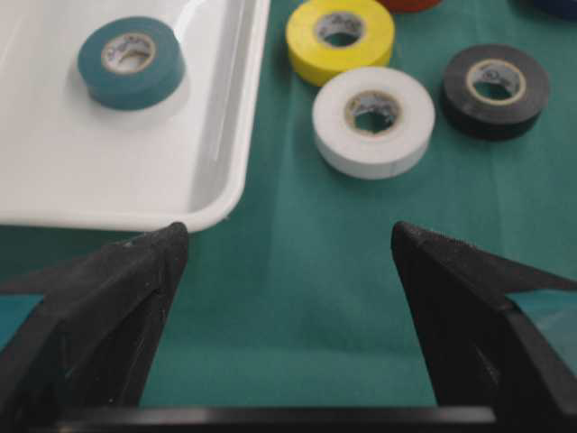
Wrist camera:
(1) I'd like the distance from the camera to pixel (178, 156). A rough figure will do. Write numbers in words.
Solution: Thirty-eight centimetres
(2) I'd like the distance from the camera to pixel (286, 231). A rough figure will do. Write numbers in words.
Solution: Thirty-five centimetres
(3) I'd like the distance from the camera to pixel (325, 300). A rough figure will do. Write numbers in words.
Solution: Thirty-three centimetres
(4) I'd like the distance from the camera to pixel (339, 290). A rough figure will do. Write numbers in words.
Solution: Thirty-three centimetres
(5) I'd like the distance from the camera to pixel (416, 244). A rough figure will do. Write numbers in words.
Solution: Fourteen centimetres
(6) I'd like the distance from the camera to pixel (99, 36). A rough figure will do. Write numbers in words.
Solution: Forty centimetres
